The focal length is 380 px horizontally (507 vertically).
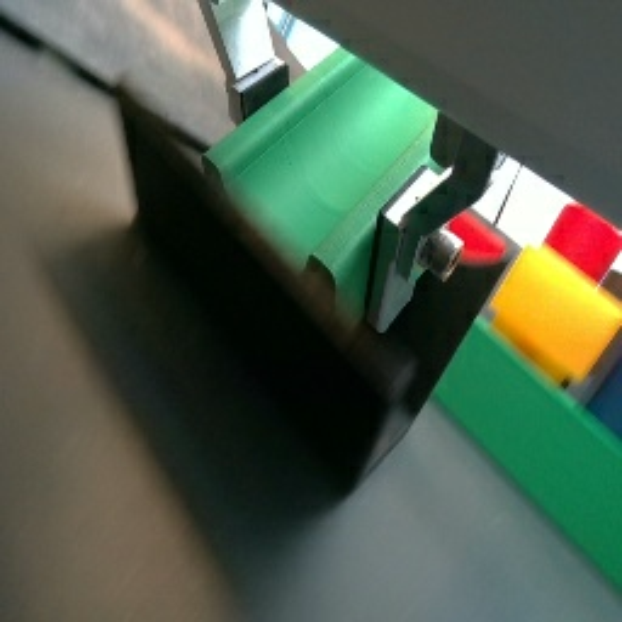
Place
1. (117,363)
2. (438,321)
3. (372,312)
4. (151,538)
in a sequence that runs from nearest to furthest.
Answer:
1. (151,538)
2. (117,363)
3. (372,312)
4. (438,321)

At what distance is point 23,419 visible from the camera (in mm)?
67

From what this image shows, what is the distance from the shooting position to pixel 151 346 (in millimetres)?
105

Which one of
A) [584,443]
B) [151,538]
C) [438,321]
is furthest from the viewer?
[584,443]

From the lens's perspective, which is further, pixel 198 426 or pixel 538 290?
pixel 538 290

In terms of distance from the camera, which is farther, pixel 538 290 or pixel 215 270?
pixel 538 290

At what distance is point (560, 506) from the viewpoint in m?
0.221

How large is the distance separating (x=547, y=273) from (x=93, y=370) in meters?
0.252

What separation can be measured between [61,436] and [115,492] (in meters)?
0.013

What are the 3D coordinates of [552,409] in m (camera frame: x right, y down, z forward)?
(0.148, 0.044, 0.224)

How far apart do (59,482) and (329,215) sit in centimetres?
9.0

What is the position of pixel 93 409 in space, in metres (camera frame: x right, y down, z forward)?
(-0.043, 0.015, 0.077)

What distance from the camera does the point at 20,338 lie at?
79 mm

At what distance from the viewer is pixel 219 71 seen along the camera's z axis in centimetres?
42.1

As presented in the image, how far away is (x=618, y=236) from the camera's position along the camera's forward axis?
11.40 inches

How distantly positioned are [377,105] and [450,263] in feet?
0.218

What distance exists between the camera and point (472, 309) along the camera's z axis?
0.535 ft

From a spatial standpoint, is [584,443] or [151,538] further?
[584,443]

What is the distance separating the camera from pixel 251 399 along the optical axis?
0.117 metres

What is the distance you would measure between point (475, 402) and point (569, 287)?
77mm

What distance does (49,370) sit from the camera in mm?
77

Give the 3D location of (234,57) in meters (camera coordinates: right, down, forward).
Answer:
(-0.023, -0.063, 0.125)
